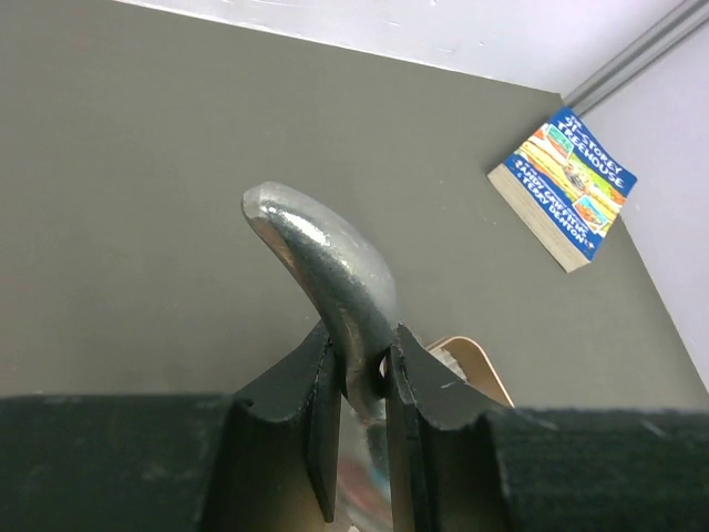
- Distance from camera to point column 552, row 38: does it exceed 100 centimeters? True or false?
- False.
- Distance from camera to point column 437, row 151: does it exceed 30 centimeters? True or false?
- True.
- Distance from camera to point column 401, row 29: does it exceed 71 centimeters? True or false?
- False.
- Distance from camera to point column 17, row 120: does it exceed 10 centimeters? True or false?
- True.
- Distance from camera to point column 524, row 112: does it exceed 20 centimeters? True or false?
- True.
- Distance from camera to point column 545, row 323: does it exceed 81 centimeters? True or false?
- False.
